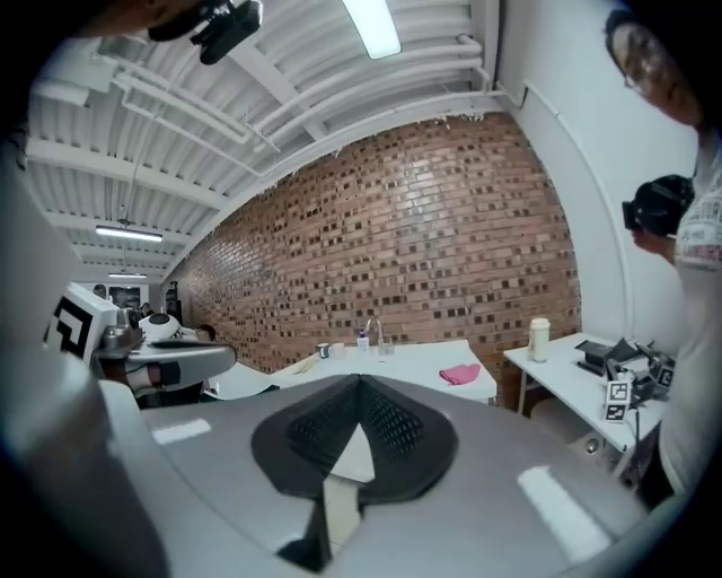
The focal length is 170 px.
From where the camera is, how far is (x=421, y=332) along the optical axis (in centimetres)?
100.5

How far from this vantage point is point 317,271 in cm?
127.5

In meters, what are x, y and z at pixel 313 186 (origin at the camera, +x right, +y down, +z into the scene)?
(-0.426, -0.891, 1.320)

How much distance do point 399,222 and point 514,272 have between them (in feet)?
2.58

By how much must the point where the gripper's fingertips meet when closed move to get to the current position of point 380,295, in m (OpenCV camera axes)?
(0.129, -0.014, 0.996)

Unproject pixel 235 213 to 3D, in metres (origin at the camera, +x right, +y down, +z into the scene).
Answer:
(-1.606, -0.956, 1.762)

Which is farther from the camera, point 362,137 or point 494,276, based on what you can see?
point 362,137

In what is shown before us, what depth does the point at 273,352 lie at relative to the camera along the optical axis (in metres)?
1.43

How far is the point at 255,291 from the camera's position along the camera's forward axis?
1.54m

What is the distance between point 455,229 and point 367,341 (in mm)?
891

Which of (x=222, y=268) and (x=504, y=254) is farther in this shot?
(x=222, y=268)

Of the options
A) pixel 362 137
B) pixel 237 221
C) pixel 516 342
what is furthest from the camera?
pixel 237 221

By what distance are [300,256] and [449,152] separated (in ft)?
4.54

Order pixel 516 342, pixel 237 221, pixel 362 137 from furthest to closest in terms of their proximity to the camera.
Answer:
pixel 237 221 > pixel 362 137 > pixel 516 342

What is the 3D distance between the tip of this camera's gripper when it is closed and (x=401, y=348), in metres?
0.99

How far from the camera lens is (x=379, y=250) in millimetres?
1111

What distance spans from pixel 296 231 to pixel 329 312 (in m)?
0.75

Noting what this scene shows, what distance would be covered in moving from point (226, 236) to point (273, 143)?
4.376ft

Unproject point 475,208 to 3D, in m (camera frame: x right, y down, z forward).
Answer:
(0.712, -0.510, 0.896)

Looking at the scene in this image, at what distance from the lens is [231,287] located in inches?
67.23

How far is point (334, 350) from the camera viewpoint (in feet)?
3.57

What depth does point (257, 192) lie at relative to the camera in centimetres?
159.6

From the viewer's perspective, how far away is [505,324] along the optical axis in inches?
32.44

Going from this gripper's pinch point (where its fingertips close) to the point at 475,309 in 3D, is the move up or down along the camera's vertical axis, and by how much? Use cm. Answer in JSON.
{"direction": "down", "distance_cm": 6.9}

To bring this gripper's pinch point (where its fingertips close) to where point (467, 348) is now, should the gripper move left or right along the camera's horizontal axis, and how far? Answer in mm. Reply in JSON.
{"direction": "right", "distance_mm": 601}

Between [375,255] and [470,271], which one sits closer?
[470,271]

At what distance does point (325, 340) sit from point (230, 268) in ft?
4.97
